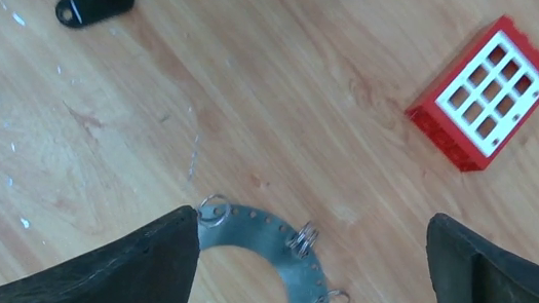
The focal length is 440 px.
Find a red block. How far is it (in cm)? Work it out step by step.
Position in the image: (473, 106)
Edges: (437, 147), (532, 46)
Apparent span = √((532 - 437)² + (147 - 46)²) = 139 px
True span ≈ 9.9 cm
Distance from the camera = focal length × true span / apparent span = 440 × 9.9 / 139 = 31.3 cm
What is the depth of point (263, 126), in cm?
30.1
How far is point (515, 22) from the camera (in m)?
0.352
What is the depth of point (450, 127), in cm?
29.8
